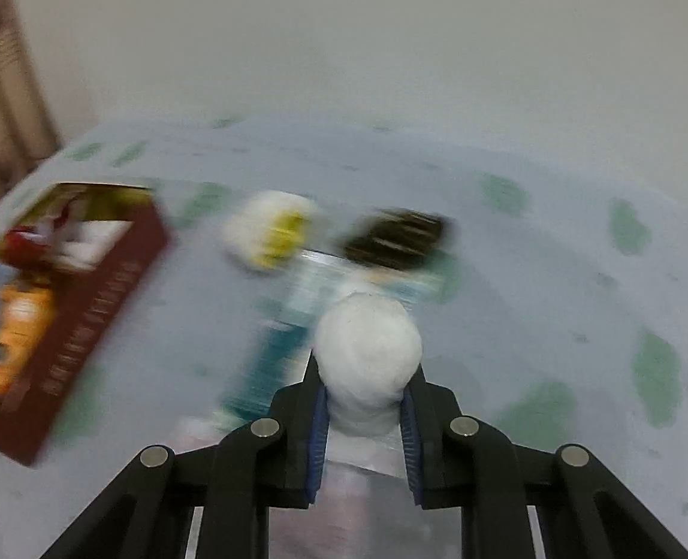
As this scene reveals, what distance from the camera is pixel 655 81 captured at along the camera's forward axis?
0.212 meters

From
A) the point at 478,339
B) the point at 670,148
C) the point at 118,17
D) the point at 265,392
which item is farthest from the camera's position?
the point at 118,17

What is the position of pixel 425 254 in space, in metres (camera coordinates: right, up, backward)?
(0.055, 0.017, -0.244)

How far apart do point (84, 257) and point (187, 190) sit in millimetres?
134

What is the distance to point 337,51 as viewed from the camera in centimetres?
33.2

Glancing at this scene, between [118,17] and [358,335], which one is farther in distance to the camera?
[118,17]

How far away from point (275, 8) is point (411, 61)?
16.1 cm

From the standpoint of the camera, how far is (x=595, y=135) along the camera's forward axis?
0.283 m

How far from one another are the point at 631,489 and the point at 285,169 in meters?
0.379

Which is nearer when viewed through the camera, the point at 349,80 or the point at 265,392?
the point at 265,392

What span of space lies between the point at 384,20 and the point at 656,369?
1.228 feet

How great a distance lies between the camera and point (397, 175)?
0.326 meters

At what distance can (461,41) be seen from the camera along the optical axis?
11.00 inches

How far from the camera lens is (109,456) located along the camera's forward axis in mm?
170

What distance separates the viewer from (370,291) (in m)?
0.217

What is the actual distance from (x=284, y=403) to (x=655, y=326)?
0.262m

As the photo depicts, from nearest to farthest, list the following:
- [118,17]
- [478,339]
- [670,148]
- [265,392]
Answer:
[265,392]
[478,339]
[670,148]
[118,17]

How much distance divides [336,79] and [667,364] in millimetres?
404

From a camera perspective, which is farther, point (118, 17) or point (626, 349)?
point (118, 17)

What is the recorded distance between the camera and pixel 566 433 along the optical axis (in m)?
0.165

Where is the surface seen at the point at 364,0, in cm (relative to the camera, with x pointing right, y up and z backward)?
(1.6, 26.7, -28.2)

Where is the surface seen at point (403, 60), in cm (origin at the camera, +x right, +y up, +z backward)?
(5.6, 21.5, -31.6)

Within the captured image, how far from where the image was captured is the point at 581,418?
16.9 cm
